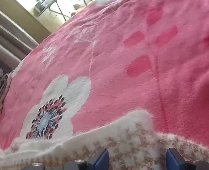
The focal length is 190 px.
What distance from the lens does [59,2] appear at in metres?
2.420

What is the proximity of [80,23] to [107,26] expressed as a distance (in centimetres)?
16.6

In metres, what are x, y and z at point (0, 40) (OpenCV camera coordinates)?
(-0.993, -0.436, 1.618)

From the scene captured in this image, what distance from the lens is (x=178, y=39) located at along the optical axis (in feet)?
0.920

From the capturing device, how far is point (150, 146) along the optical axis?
13.7cm

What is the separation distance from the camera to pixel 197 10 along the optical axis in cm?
29.3

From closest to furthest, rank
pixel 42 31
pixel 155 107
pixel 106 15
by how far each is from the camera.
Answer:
1. pixel 155 107
2. pixel 106 15
3. pixel 42 31

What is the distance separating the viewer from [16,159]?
22.2cm

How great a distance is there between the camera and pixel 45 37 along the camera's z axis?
84.62 inches

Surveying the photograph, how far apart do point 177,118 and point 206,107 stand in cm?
3.5

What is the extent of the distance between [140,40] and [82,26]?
0.928 feet

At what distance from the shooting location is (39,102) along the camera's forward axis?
477 mm

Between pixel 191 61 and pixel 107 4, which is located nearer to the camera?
pixel 191 61

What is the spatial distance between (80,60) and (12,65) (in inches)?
58.10

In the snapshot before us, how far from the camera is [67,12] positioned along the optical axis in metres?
2.591

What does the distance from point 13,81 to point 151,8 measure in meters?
0.639

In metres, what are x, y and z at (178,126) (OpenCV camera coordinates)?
(0.078, 0.043, 0.192)

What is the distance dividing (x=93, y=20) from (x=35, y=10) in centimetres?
184.0

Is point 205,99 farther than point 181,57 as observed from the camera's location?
No

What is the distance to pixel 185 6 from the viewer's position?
323 millimetres

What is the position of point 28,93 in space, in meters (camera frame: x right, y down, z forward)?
(-0.239, 0.022, 0.577)

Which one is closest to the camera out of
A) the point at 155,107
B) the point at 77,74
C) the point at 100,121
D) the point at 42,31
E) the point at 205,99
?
the point at 205,99

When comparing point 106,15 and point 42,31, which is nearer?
point 106,15
